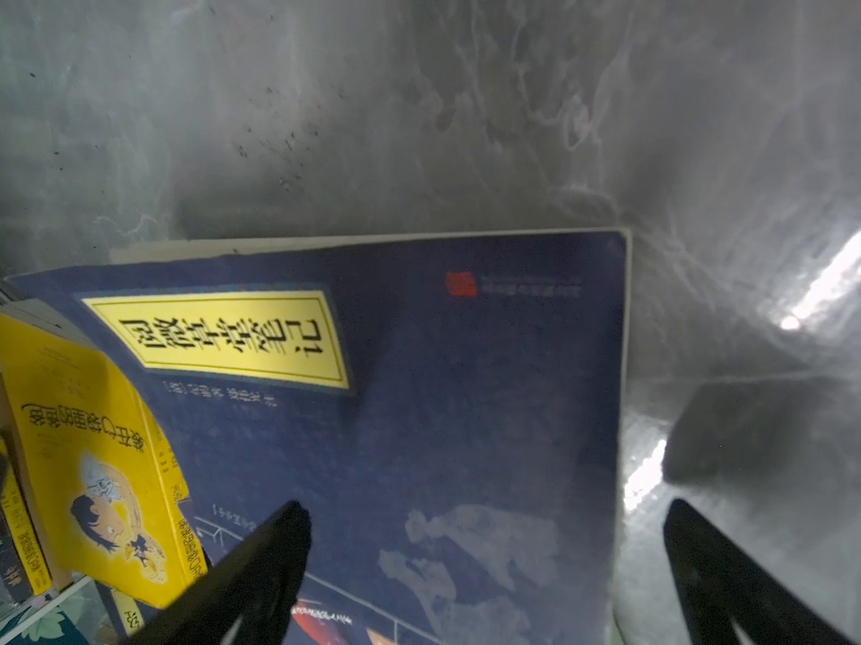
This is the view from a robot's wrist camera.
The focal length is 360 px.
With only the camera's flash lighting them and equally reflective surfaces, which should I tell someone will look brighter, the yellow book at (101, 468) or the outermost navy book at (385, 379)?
the outermost navy book
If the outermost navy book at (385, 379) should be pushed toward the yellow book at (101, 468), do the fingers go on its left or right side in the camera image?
right
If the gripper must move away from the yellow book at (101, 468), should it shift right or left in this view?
right
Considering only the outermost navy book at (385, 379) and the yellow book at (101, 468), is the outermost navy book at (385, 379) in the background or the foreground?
the foreground
